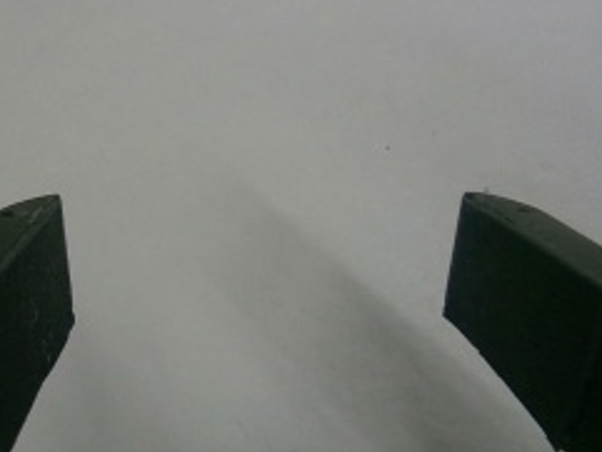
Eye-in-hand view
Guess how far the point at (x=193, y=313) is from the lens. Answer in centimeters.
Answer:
14.7 centimeters
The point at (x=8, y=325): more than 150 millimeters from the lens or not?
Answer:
no
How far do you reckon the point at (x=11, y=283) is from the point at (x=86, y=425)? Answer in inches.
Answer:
3.1 inches
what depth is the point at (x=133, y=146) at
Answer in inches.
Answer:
6.9 inches
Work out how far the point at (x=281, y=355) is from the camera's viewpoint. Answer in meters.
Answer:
0.138 meters
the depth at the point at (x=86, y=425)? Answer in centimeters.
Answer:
13.6 centimeters
